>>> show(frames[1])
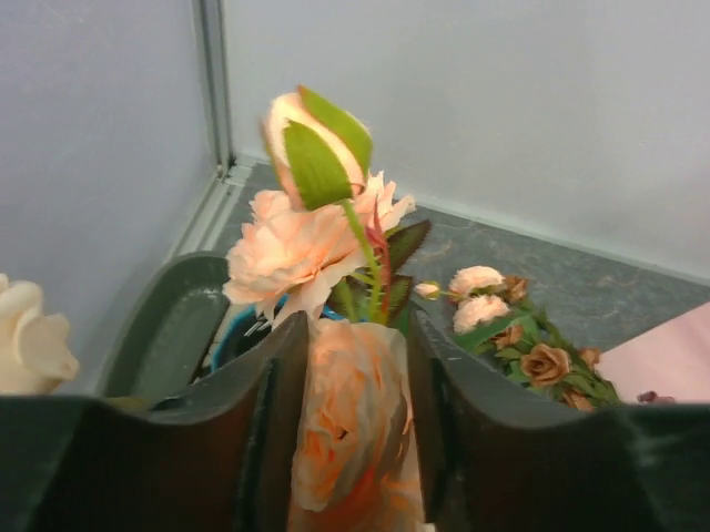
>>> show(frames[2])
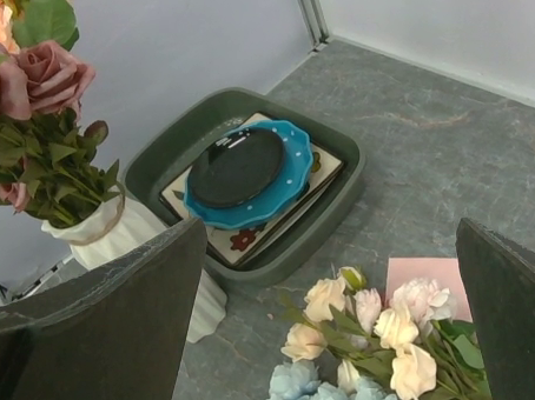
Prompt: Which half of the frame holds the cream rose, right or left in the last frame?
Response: Right.

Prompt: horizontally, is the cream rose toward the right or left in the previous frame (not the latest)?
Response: Right.

